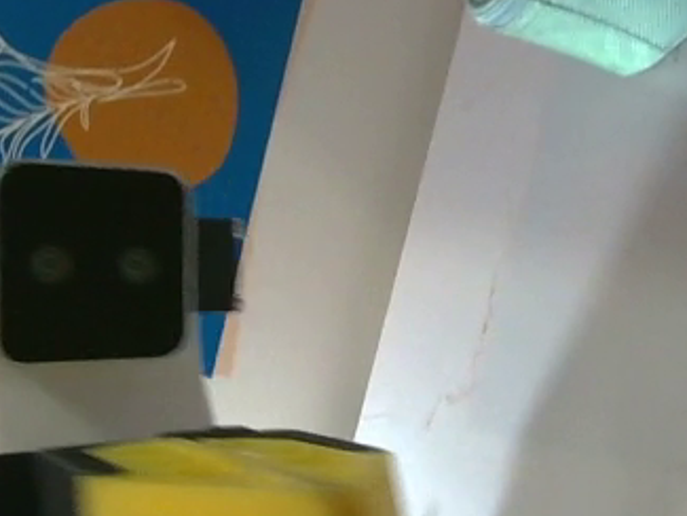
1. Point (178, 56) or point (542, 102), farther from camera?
Point (178, 56)
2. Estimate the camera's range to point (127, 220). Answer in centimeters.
18.0 cm
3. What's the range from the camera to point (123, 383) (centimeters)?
17.9 cm
